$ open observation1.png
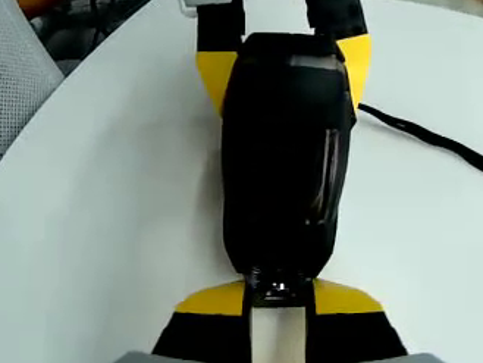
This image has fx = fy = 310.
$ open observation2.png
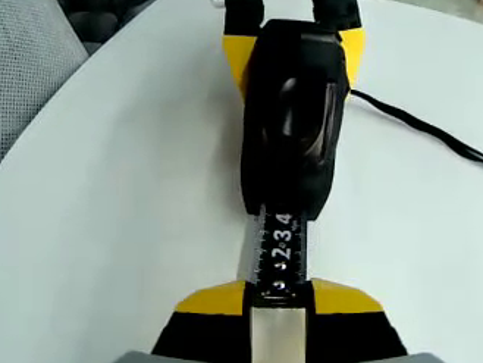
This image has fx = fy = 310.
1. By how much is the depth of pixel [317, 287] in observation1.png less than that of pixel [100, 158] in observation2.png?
10.3 cm
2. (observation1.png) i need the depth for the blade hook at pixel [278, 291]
11.1 cm
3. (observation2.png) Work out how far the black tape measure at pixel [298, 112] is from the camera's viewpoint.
13.1 cm
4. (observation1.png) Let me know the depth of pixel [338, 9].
12.6 cm
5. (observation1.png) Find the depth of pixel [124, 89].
24.6 cm
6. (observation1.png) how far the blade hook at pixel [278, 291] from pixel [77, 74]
28.2 cm
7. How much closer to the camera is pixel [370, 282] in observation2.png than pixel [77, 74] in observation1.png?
12.7 cm
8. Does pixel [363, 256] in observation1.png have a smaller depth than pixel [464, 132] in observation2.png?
yes
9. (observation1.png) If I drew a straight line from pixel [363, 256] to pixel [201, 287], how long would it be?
7.8 cm
